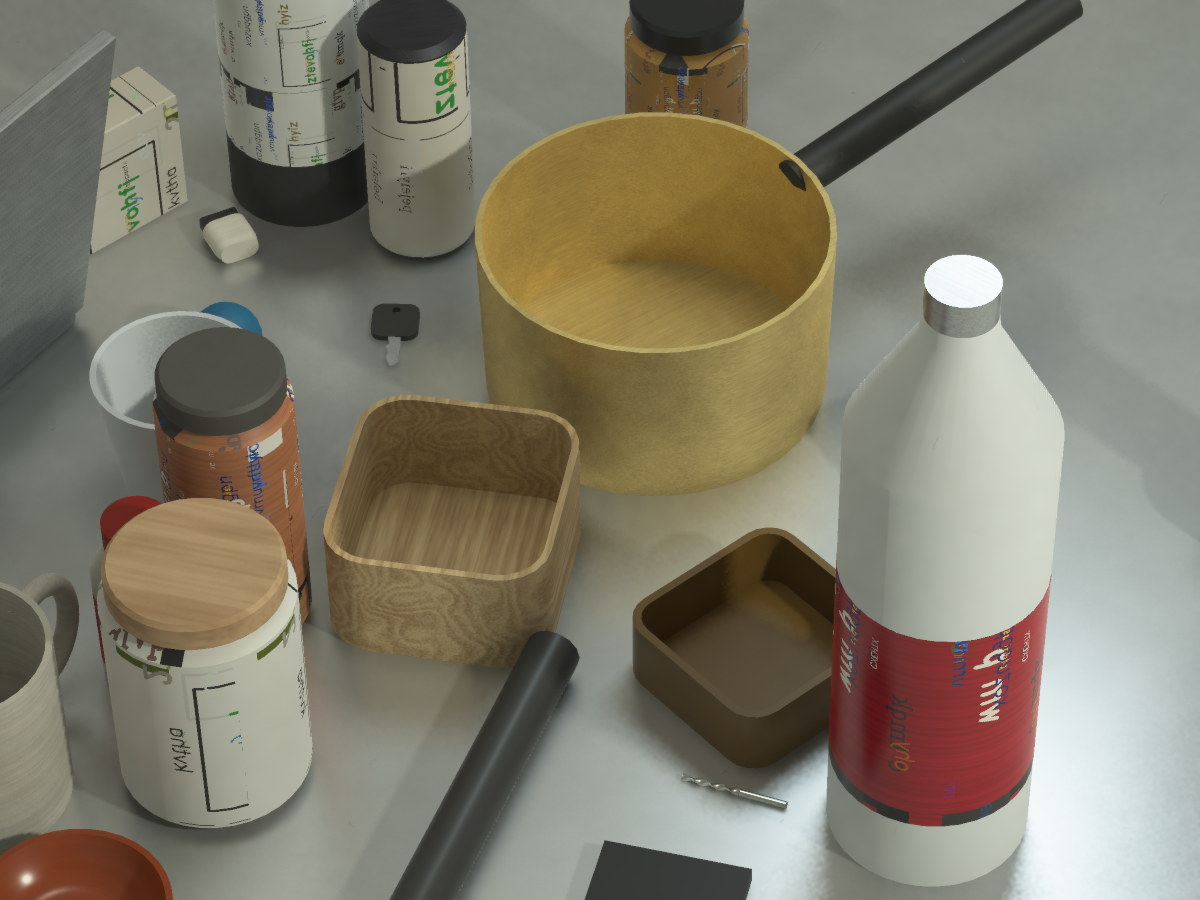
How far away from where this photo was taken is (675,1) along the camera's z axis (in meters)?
1.99

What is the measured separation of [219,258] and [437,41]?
173 mm

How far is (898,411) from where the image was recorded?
5.158 feet

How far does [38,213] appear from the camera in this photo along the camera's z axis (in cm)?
188.0

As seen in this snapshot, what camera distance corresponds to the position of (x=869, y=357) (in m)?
1.97

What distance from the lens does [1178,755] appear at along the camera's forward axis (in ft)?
5.86

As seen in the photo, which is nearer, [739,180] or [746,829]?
[746,829]

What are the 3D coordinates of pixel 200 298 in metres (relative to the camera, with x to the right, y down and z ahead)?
(-0.198, -0.075, 2.007)

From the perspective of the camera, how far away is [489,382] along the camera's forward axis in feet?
6.35

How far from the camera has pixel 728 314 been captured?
6.522ft

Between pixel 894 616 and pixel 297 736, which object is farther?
pixel 297 736

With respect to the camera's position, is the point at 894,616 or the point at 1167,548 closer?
the point at 894,616

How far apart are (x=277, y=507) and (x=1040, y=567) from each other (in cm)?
35.4

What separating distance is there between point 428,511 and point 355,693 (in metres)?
0.12

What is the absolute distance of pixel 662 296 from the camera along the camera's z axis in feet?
6.55

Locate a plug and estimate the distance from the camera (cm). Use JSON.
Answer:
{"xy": [229, 235], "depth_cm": 201.9}

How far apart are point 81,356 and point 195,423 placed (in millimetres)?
259

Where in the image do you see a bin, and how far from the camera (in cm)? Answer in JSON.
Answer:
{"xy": [452, 529], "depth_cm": 188.7}

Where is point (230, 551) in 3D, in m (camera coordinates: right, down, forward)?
(-0.155, 0.043, 1.702)
